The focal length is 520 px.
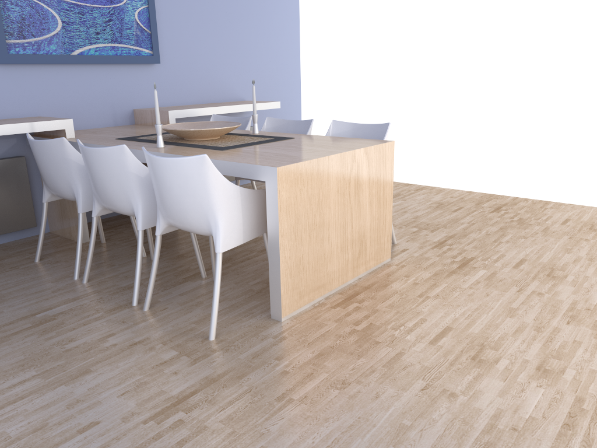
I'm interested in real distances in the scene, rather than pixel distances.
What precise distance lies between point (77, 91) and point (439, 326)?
3095 millimetres

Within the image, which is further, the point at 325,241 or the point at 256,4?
the point at 256,4

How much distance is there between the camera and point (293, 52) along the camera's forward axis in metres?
5.62

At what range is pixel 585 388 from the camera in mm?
1840

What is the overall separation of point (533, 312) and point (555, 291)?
12.4 inches

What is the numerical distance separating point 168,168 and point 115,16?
234 centimetres

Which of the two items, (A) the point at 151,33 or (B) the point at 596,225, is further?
(A) the point at 151,33

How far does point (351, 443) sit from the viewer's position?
5.23 ft

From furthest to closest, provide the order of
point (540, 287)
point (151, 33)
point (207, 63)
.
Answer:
point (207, 63) > point (151, 33) > point (540, 287)

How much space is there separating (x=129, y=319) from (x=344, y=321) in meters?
1.01

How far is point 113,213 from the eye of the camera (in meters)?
4.24

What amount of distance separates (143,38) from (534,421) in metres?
3.80

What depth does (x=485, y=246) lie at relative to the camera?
10.9ft

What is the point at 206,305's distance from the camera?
8.42 feet

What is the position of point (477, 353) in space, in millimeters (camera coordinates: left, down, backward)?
(-720, 521, -2078)

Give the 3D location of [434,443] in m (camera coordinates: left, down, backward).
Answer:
(-0.42, 0.67, -1.58)

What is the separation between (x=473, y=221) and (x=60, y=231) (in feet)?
9.96

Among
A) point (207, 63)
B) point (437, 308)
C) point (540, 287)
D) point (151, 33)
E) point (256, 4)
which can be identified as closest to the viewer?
point (437, 308)

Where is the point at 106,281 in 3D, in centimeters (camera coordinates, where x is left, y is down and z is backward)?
(108, 32, -289)

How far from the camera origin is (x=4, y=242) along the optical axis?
3611mm

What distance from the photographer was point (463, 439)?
1.60 m

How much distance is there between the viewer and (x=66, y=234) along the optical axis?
369cm
